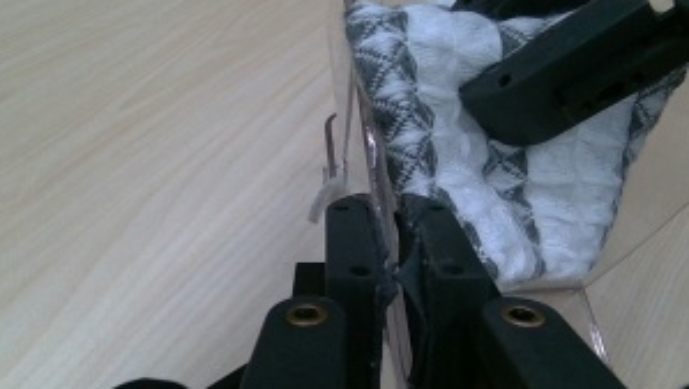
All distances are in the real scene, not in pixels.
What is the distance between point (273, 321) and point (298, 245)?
0.181 meters

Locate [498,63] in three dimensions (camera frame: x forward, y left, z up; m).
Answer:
(0.112, -0.034, 0.029)

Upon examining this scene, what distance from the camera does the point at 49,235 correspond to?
24.1 cm

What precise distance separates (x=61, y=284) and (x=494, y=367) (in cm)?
22.2

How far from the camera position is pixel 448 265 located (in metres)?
0.077

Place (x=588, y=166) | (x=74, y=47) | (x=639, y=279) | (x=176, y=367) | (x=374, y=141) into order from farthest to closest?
1. (x=74, y=47)
2. (x=639, y=279)
3. (x=176, y=367)
4. (x=588, y=166)
5. (x=374, y=141)

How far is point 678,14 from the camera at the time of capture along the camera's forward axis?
9.5cm

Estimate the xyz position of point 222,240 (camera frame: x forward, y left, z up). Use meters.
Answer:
(0.247, 0.060, -0.023)

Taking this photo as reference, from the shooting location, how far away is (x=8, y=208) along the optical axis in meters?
0.247

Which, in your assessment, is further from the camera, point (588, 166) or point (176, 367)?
point (176, 367)

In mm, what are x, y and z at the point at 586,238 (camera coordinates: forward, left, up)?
(120, -58, -11)

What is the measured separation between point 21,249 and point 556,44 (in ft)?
0.800

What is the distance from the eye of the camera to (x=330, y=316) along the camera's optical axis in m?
0.069

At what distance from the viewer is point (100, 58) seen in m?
0.311

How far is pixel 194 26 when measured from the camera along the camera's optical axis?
334mm

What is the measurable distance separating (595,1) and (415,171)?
0.164 feet

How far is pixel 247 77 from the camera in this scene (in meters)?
0.312

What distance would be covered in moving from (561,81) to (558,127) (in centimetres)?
1.2

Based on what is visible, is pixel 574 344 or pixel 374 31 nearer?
pixel 574 344

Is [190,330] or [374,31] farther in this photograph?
[190,330]

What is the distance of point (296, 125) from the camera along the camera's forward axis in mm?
292

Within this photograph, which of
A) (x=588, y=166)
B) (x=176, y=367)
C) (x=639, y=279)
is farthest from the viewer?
(x=639, y=279)

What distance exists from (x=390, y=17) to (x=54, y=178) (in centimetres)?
21.9
